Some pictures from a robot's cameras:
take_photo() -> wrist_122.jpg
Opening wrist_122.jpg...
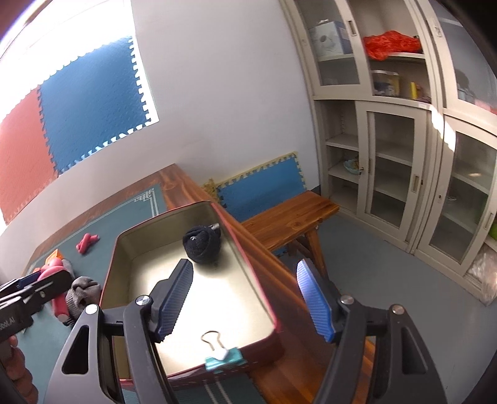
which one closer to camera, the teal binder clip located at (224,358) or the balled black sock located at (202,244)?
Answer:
The teal binder clip.
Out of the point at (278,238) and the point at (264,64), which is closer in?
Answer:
The point at (278,238).
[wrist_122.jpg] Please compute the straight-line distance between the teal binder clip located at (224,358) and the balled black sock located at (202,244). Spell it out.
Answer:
One hundred sixty-one millimetres.
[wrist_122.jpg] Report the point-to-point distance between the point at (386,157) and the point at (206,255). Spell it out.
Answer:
One thousand one hundred eighty millimetres.
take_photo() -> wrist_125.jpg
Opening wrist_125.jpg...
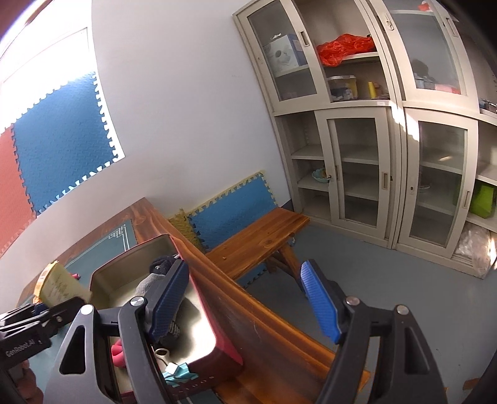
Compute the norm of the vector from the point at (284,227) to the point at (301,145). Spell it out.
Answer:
Nine hundred eleven millimetres.
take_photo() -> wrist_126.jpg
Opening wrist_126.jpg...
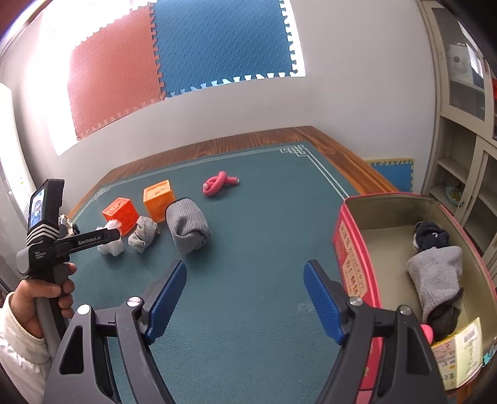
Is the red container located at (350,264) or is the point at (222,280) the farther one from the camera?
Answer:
The point at (222,280).
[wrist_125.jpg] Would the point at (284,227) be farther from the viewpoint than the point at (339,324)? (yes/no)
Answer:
Yes.
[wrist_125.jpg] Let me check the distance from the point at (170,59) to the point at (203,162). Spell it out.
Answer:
Six hundred forty-eight millimetres.
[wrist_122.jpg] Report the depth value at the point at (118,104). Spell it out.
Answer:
Six hundred thirty-eight millimetres.
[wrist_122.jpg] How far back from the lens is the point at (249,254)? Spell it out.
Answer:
Two hundred sixty-one millimetres.
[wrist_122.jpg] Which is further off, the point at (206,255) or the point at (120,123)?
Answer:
The point at (120,123).
